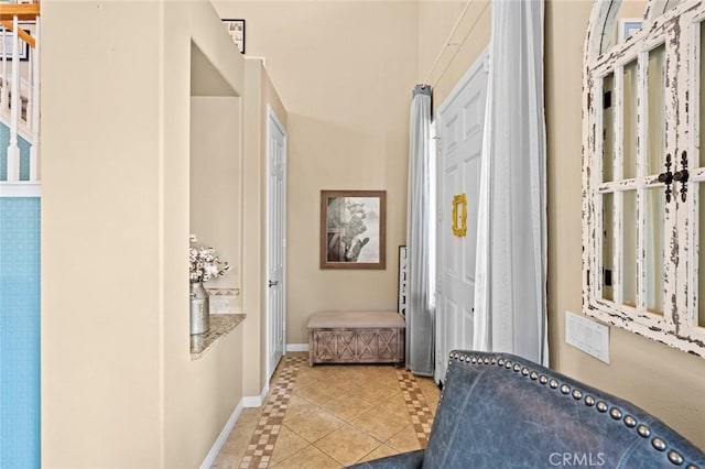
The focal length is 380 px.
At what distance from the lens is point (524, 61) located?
1.57 metres

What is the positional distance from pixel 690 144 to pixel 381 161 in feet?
11.8

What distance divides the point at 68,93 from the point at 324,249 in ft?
9.95

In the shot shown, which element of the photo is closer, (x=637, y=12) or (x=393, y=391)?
(x=637, y=12)

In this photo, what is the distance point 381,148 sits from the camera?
4422 mm

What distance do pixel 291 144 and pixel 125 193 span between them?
293 centimetres

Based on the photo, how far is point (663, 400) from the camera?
40.4 inches

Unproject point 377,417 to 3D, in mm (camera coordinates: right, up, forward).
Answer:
(185, -1367, 2799)

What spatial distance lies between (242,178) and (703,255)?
2717 millimetres

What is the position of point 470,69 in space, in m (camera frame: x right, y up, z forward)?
(0.80, 1.12, 2.54)

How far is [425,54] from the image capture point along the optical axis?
407 centimetres

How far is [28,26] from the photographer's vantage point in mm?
2160

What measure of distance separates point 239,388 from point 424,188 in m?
2.40

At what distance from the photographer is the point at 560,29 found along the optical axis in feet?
4.93

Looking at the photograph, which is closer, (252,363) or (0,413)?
(0,413)

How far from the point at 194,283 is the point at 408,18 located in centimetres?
388

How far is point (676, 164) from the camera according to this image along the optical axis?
37.0 inches

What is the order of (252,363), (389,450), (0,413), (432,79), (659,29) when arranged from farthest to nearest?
(432,79), (252,363), (389,450), (0,413), (659,29)

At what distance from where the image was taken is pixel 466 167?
106 inches

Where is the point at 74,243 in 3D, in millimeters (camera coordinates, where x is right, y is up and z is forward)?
(-1170, -39, 1580)

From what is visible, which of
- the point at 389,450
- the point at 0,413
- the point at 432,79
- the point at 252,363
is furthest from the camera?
the point at 432,79

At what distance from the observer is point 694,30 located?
2.92ft

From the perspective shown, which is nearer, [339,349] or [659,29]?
[659,29]
